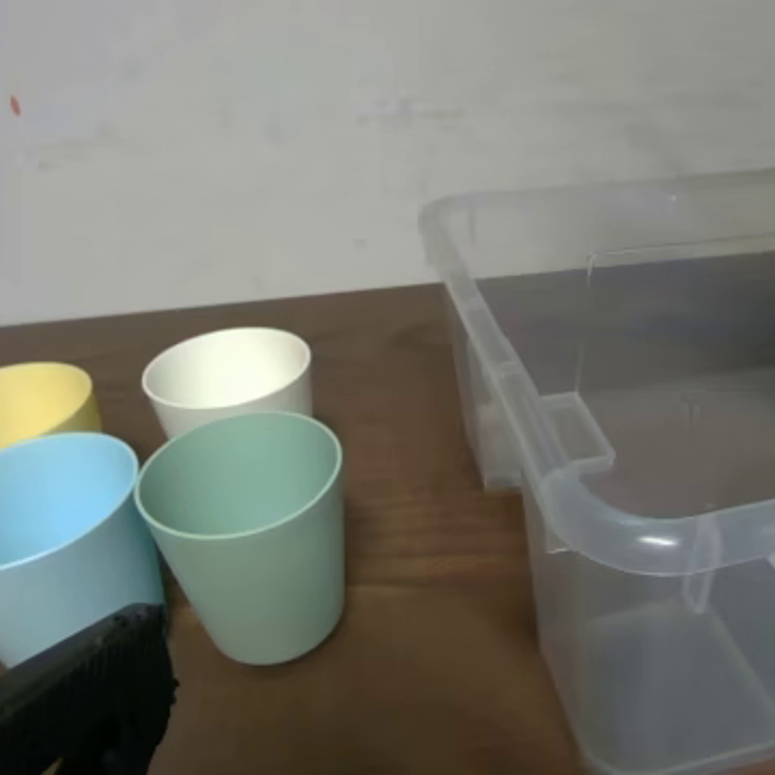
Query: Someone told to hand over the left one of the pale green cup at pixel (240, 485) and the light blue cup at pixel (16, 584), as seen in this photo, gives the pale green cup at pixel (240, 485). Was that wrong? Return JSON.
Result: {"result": "yes"}
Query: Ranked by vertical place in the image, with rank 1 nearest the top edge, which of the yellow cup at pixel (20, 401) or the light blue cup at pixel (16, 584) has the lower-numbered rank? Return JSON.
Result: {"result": "the yellow cup"}
